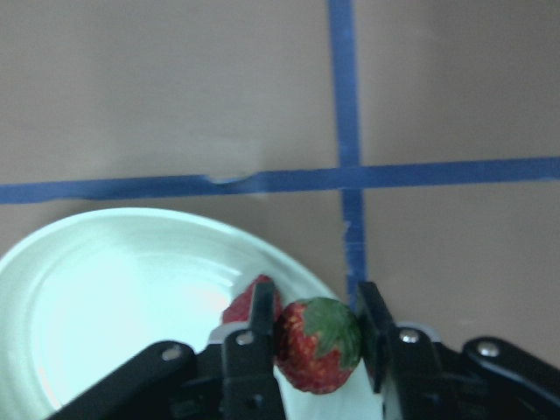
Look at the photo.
[request] So which is further, the surface at [248, 370] or the surface at [483, 181]?
[reply] The surface at [483, 181] is more distant.
[request] Distance from the surface at [248, 370] to the surface at [36, 111] (cm)? Roughly is fine.
[reply] Around 15 centimeters.
[request] How far apart are the surface at [509, 130] and the surface at [483, 181] in real space, point to point (cm)? Roughly is fine.
[reply] Roughly 2 centimeters.
[request] Could you check which is nearer to the camera, the surface at [394, 52] or the surface at [200, 204]?
[reply] The surface at [394, 52] is in front.
